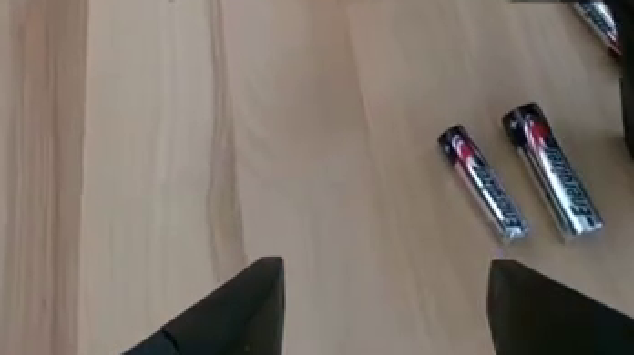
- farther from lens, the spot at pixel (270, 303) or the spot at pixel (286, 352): spot at pixel (286, 352)
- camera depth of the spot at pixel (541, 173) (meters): 0.195
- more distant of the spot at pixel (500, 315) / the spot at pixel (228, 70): spot at pixel (228, 70)
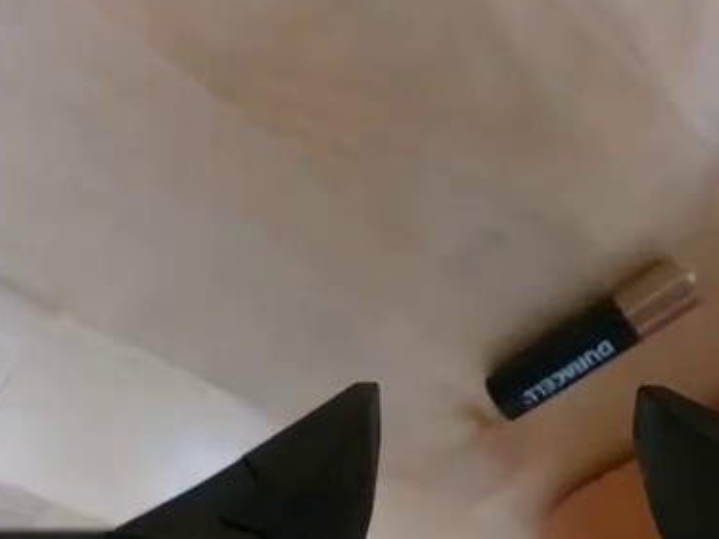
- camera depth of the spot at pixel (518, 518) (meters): 0.141
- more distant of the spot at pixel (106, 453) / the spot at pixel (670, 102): spot at pixel (106, 453)
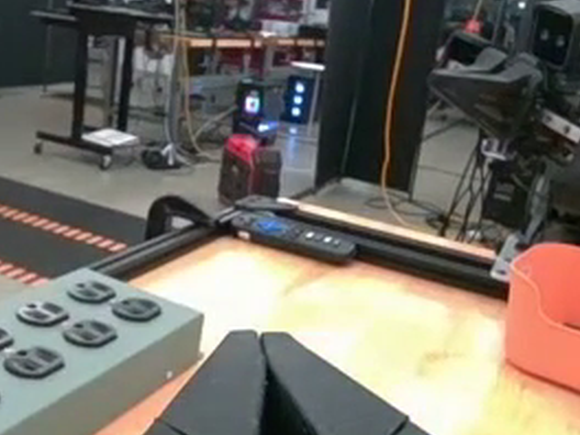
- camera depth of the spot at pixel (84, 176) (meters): 4.147
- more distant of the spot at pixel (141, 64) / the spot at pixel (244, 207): spot at pixel (141, 64)
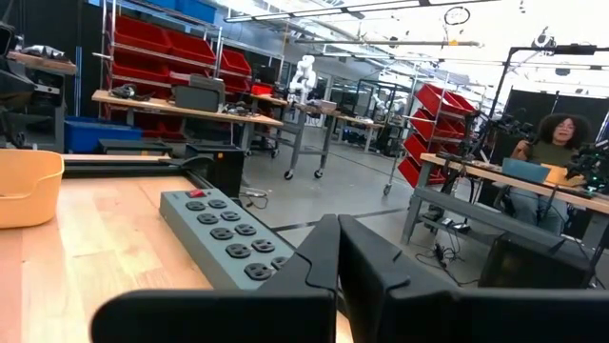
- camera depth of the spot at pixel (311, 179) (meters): 4.217
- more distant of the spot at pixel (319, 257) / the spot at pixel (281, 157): spot at pixel (281, 157)
